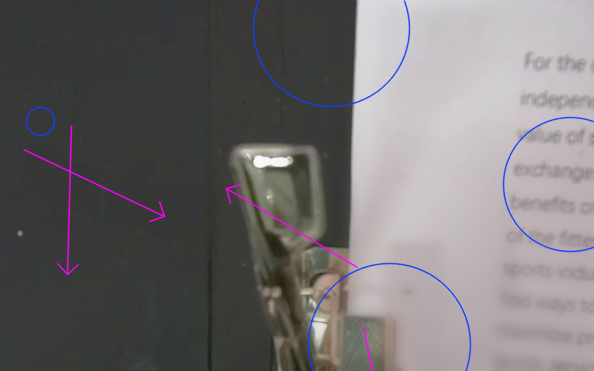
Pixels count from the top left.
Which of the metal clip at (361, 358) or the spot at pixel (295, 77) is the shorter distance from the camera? The metal clip at (361, 358) is closer to the camera.
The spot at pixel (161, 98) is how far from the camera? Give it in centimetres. Maybe 12.5 centimetres.
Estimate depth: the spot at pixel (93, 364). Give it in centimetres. Approximately 13.1 centimetres.
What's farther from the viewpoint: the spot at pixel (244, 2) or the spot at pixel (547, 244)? The spot at pixel (244, 2) is further.
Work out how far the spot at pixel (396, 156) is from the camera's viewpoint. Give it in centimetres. It's roughly 10.1 centimetres from the lens.
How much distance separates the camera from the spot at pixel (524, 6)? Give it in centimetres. It's roughly 9.4 centimetres from the lens.
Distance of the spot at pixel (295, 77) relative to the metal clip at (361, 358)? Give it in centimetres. 6.5 centimetres
